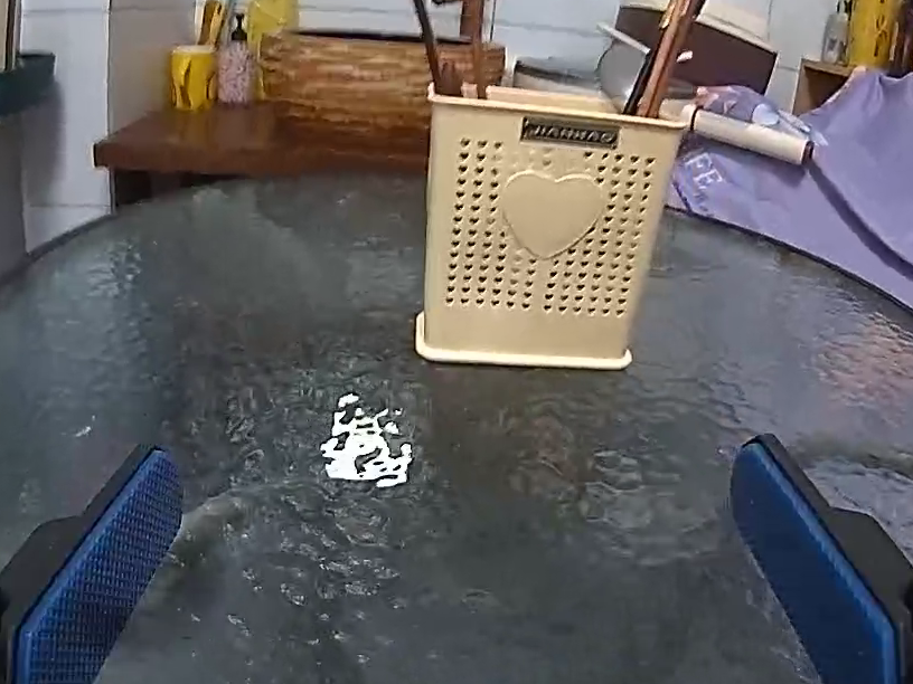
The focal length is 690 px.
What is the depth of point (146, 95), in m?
1.036
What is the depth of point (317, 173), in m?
0.782
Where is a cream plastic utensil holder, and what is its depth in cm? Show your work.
Position in the image: (545, 240)
Edges: (427, 221), (656, 236)
Size in the image = sqrt((656 - 427)**2 + (236 - 221)**2) = 229 px
Physical size ~ 13.1 cm
Depth = focal length * physical size / size in the image = 690 * 13.1 / 229 = 39.5 cm
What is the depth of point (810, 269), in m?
0.634
